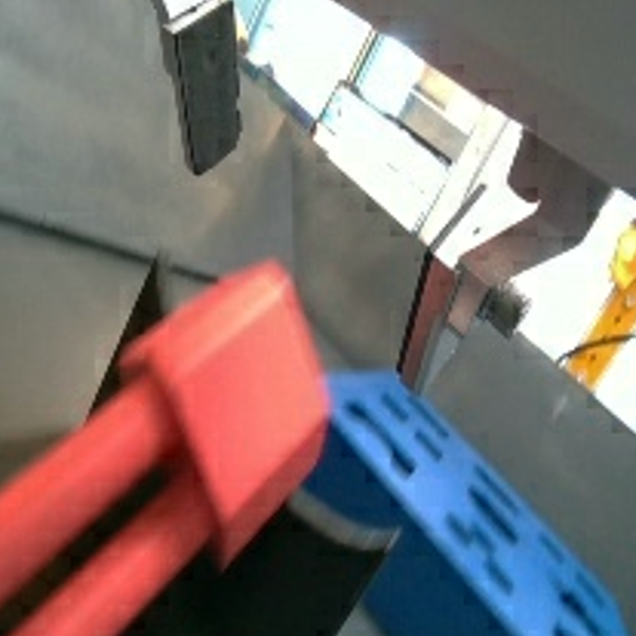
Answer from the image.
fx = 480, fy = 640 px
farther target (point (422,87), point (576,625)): point (422,87)
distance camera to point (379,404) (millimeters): 355
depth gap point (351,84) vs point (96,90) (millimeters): 2545
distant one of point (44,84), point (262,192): point (262,192)
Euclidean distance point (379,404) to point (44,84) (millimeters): 293
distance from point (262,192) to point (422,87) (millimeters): 2433
